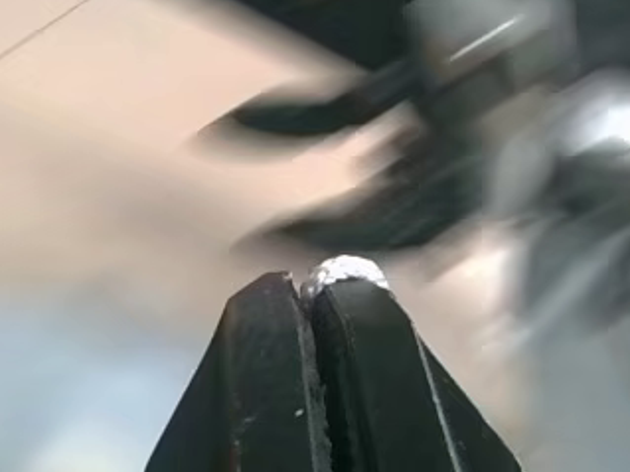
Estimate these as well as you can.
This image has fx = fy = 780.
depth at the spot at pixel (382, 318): 0.079 m
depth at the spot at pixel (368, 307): 0.082 m
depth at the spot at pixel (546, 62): 0.296 m
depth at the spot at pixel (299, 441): 0.064 m
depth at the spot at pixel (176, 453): 0.065 m
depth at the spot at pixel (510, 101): 0.299 m
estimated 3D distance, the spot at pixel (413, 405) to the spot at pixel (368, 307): 0.016 m
